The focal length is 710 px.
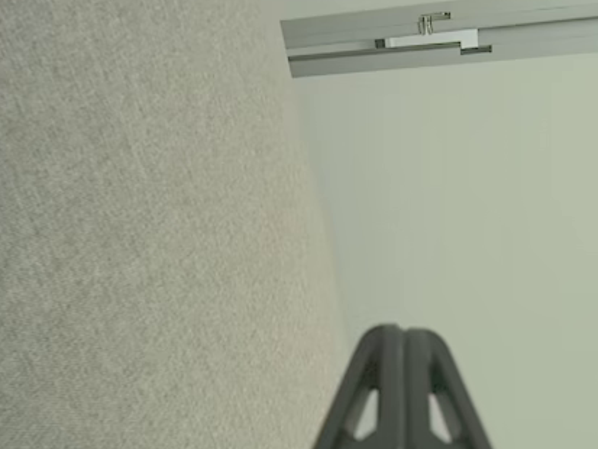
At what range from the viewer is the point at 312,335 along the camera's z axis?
1.459ft

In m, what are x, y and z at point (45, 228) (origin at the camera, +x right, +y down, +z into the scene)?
(-0.075, 0.001, 0.219)

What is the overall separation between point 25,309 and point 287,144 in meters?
0.24

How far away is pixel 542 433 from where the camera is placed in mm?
954

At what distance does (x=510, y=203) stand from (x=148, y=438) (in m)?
0.65

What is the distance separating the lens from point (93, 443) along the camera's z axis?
23.2cm

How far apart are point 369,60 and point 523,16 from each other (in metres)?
0.17

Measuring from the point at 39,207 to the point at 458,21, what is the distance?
61.3cm

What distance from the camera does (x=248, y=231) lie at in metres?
0.36

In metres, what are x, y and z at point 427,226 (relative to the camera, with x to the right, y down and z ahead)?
(0.158, 0.001, 0.851)

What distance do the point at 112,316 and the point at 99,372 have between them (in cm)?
2.0

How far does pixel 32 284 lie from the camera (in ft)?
0.69

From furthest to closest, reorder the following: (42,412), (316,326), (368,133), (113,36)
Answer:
(368,133) > (316,326) > (113,36) > (42,412)

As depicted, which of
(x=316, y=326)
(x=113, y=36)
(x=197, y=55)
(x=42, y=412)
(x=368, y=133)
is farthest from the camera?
(x=368, y=133)

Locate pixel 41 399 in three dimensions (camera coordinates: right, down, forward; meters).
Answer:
(-0.076, 0.052, 0.212)

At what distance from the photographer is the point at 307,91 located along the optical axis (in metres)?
0.81

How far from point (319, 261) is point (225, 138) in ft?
0.56

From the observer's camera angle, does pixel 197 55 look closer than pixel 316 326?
Yes

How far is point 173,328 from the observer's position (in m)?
0.28

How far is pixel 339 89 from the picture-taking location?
2.635 feet

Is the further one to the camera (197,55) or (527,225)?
(527,225)

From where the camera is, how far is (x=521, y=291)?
0.86m
